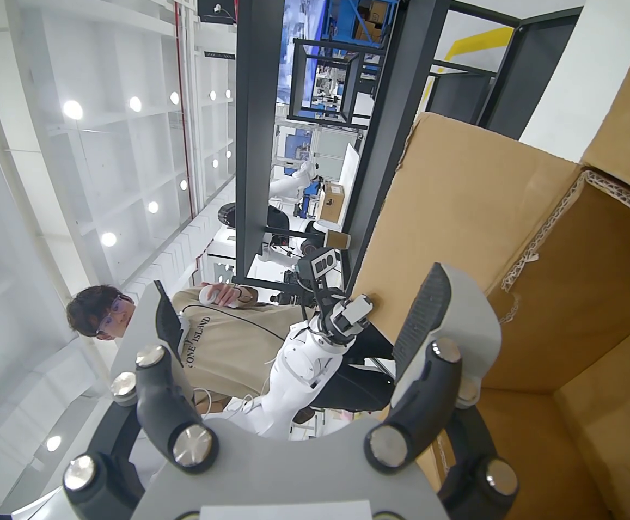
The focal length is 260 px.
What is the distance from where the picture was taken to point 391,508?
55mm

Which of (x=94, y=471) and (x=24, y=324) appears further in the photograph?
(x=24, y=324)

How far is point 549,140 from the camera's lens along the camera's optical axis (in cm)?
34.1

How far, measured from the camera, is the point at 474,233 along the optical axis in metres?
0.207

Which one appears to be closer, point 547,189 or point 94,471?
point 94,471

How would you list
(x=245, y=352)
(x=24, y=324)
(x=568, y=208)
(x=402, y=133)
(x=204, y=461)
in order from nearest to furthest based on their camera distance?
(x=204, y=461)
(x=568, y=208)
(x=402, y=133)
(x=245, y=352)
(x=24, y=324)

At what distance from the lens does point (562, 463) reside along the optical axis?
22.9 cm

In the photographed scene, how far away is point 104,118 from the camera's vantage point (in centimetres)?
380.1

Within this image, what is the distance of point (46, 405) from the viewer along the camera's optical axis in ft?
11.496

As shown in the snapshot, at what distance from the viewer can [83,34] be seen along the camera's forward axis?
3165 mm

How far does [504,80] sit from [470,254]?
833mm

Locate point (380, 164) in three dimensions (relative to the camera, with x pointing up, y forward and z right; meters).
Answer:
(0.218, 0.620, 0.151)

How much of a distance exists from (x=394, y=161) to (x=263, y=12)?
0.416 m

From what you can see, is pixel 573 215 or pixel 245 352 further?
pixel 245 352

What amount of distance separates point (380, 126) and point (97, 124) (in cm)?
502.2

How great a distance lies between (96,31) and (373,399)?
5663 millimetres

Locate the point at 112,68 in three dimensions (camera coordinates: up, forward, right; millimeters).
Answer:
(3035, 3768, -3224)

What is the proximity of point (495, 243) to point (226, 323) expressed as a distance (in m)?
0.802

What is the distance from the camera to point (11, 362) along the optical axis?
124.73 inches

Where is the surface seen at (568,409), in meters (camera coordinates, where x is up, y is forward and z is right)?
(-0.152, 0.263, 0.258)

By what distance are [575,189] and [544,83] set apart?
2.272 ft

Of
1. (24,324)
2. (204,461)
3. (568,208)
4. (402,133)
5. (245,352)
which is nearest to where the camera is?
(204,461)

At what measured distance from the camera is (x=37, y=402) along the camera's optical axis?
338.0cm
